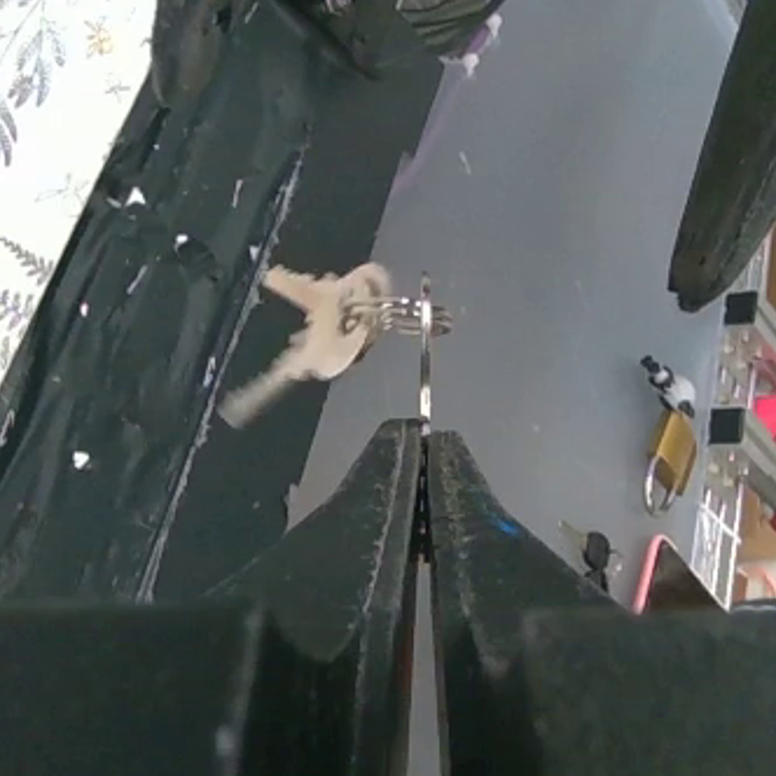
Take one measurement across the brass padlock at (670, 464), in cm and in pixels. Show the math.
Actual size ~ 7.1 cm
Opposite edges: (658, 512), (683, 415)
Apparent size = sqrt((683 - 658)**2 + (512 - 415)**2) = 100 px
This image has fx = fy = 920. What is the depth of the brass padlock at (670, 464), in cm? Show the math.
Depth = focal length * actual size / apparent size = 920 * 7.1 / 100 = 65.3 cm
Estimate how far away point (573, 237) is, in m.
0.583
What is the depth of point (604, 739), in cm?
3.1
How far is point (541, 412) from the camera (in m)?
0.536
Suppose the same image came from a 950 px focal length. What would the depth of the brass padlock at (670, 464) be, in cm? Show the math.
Depth = focal length * actual size / apparent size = 950 * 7.1 / 100 = 67.5 cm
